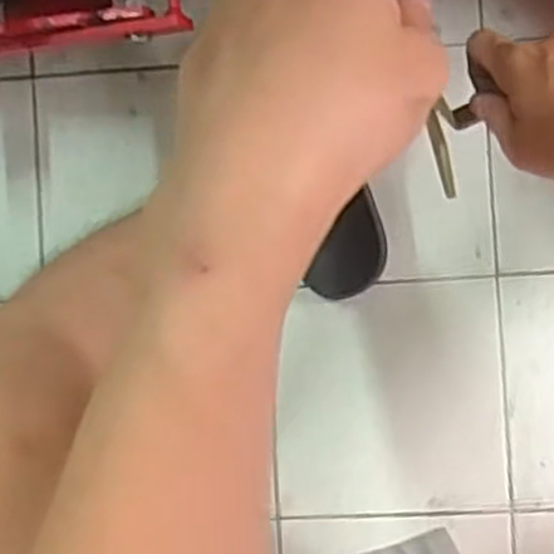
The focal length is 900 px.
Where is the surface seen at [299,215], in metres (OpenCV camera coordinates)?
(0.006, -0.016, 0.228)

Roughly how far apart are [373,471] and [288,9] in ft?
1.941

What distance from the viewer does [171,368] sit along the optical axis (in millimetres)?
225

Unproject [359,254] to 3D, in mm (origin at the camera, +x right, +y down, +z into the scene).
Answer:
(69, -19, 745)

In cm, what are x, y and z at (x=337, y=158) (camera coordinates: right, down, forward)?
(1.6, -3.1, 23.3)

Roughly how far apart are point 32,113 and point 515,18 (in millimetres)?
426

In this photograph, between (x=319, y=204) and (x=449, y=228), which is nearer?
(x=319, y=204)

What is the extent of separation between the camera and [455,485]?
77.3 centimetres

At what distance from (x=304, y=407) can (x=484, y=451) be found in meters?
0.157

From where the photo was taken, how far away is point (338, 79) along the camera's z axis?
0.778ft

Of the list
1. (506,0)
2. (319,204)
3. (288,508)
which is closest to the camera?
(319,204)

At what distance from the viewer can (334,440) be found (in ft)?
2.605

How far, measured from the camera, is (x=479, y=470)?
0.771 m

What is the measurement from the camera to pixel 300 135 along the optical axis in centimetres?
22.9

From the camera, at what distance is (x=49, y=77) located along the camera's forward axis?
2.617 feet

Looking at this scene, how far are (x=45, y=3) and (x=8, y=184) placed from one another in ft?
0.537

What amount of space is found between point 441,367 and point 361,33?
555mm

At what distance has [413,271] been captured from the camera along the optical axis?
0.767 m

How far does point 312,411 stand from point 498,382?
16.1cm

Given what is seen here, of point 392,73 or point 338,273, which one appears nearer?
point 392,73

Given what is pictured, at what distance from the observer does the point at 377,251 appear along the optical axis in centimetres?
74.9

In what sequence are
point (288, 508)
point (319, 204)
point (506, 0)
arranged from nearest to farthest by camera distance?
point (319, 204) < point (506, 0) < point (288, 508)

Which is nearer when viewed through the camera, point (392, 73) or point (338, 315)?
point (392, 73)
